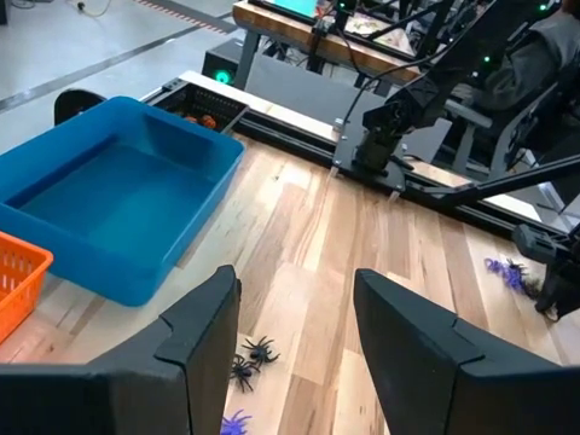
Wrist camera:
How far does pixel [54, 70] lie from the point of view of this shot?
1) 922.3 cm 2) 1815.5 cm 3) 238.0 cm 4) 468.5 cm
3
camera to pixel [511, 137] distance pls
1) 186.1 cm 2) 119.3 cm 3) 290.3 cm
1
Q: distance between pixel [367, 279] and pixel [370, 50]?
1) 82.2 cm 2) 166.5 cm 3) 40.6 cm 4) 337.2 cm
2
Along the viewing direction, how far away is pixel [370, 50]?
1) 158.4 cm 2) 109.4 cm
1
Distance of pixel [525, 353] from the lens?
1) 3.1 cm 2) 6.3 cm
2
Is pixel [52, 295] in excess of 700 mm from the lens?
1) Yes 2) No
2
